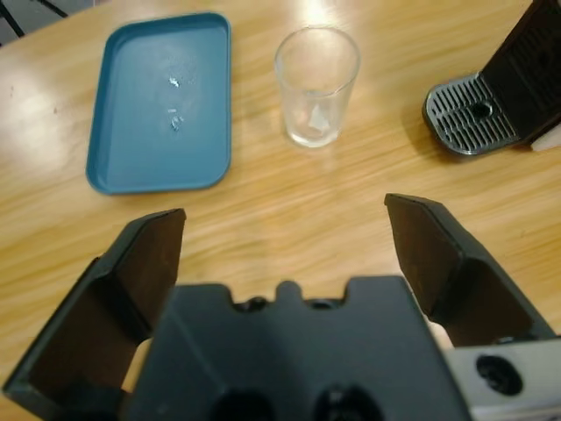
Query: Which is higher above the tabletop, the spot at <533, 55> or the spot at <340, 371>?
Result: spot at <340, 371>
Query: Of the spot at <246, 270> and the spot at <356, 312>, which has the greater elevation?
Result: spot at <356, 312>
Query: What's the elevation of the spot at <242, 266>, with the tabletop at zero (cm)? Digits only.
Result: 0.0
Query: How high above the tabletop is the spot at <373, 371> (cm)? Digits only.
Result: 22.0
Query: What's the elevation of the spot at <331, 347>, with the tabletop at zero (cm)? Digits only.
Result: 21.8
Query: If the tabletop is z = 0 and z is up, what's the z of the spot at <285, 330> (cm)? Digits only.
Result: 21.6
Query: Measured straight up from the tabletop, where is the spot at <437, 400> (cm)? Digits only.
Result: 22.2
